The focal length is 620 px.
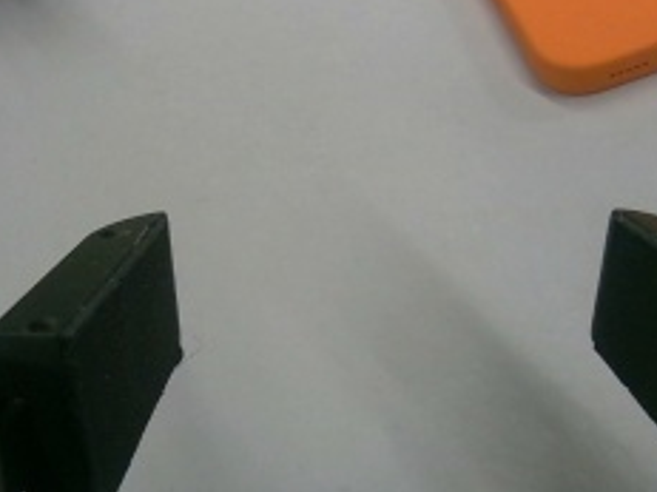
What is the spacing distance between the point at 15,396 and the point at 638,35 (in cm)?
16.9

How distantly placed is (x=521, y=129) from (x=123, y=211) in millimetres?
125

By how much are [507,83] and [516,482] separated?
11.4 centimetres

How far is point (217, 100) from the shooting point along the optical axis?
0.217 meters

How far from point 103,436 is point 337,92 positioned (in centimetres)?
14.8

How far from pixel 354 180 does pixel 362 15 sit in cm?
7.3

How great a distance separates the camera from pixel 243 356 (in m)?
0.159

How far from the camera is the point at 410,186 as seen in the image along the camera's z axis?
0.565ft

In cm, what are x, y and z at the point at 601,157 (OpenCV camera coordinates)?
(7.1, -2.3, 15.9)

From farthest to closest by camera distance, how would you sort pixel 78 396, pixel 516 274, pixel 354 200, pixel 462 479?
pixel 354 200 > pixel 516 274 > pixel 462 479 > pixel 78 396

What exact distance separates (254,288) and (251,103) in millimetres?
73

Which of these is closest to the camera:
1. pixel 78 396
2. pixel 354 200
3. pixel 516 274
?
pixel 78 396

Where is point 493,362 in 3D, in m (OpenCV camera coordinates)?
(0.037, 0.026, 0.138)

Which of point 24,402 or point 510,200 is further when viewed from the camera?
point 510,200

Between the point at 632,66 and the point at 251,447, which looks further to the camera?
the point at 632,66

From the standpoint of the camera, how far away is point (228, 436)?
0.148m

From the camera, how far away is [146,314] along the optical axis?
0.296 ft

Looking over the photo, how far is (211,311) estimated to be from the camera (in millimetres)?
169

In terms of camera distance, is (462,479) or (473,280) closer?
(462,479)

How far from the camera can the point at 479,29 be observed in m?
0.198

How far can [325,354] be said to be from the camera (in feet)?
0.499

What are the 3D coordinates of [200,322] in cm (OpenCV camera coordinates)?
(-3.5, 2.1, 16.8)

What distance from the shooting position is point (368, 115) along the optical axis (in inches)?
7.55
